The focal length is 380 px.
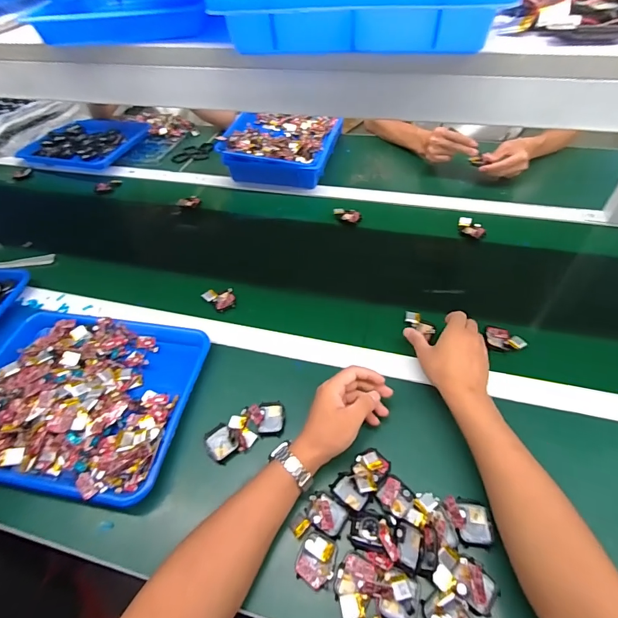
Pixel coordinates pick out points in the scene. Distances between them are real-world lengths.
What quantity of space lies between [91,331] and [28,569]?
0.389 metres

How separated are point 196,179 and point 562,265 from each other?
952 millimetres

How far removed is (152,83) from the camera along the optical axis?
0.363m

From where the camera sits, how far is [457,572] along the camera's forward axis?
0.416 meters

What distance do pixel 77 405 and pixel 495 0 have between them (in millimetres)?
626

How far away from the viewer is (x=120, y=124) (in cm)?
102.7

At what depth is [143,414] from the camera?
0.530 metres

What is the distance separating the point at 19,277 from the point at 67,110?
76.9 cm

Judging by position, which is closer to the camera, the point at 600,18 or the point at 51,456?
the point at 600,18

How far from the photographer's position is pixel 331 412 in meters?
0.464

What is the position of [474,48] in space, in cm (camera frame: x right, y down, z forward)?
(12.2, -19.2, 26.3)

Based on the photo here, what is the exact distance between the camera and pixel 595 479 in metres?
0.609

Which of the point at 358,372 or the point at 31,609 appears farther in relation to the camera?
the point at 31,609

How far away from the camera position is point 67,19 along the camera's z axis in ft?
1.035

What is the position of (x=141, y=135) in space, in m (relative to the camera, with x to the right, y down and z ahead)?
(-0.466, -0.485, 1.010)

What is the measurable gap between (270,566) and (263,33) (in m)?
0.520

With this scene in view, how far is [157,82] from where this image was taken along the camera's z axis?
1.183ft

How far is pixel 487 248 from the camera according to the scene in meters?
1.099

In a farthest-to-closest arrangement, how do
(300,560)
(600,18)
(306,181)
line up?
1. (306,181)
2. (300,560)
3. (600,18)

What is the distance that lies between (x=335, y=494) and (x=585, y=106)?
454 millimetres

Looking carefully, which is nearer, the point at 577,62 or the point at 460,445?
the point at 577,62

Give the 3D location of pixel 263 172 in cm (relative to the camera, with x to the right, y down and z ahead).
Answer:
(-10.8, -32.4, 86.4)

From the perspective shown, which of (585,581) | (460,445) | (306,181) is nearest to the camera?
(585,581)
